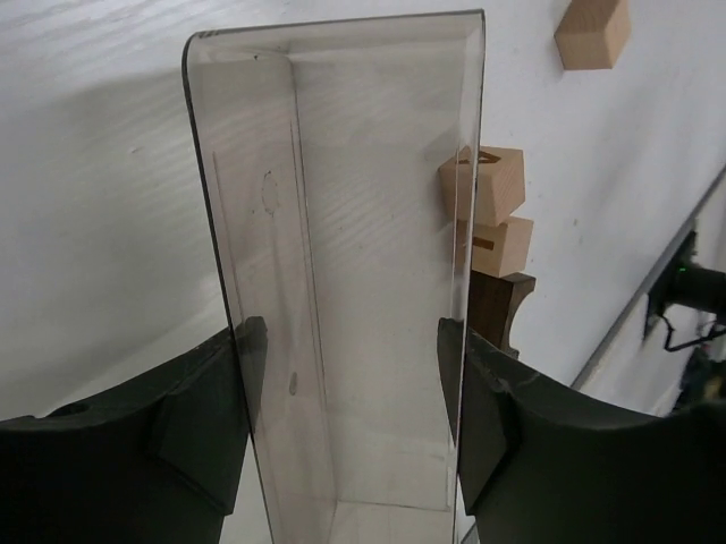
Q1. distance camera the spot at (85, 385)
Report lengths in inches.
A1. approx. 5.4 in

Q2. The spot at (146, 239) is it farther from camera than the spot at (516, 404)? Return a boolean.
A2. true

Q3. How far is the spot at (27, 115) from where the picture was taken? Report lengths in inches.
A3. approx. 4.3 in

